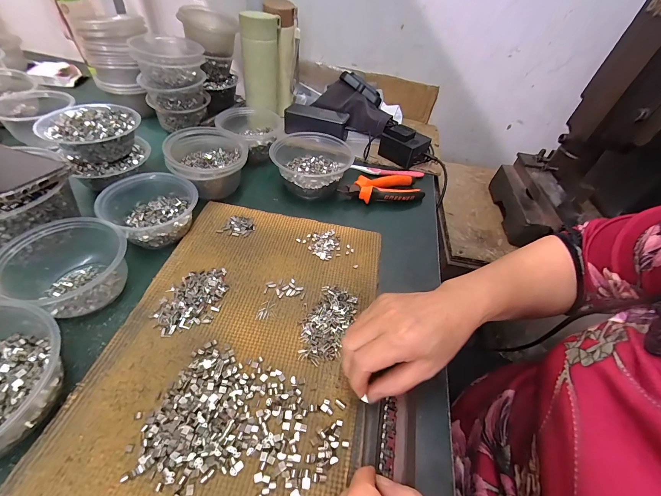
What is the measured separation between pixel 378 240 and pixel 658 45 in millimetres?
379

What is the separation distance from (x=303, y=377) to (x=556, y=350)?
0.226 meters

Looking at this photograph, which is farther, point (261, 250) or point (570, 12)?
point (570, 12)

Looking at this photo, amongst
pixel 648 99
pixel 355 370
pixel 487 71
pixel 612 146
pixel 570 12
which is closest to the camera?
pixel 355 370

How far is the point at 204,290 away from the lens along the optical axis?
348mm

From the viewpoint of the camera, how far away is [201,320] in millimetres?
326

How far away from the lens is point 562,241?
0.334 m

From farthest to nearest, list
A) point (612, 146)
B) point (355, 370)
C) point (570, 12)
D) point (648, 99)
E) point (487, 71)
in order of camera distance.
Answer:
point (487, 71)
point (570, 12)
point (612, 146)
point (648, 99)
point (355, 370)

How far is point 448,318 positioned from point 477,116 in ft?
1.987

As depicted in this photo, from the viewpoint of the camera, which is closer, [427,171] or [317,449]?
[317,449]

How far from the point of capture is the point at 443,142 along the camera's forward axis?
736 mm

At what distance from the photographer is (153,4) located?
705 mm

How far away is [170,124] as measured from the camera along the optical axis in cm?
56.6

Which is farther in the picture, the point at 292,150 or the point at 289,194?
the point at 292,150

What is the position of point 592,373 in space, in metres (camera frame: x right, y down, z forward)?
(0.186, 0.089, 0.212)

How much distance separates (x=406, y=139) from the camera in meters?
0.563

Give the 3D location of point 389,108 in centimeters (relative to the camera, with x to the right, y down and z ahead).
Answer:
(13.8, -32.6, 70.0)

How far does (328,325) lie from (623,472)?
0.776 feet

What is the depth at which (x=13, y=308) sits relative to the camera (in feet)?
0.863

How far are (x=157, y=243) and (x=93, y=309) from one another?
10.1 centimetres

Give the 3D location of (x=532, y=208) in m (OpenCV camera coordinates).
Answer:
(0.327, -0.065, 0.485)

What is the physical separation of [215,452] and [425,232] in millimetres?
407

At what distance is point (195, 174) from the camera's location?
41.4cm
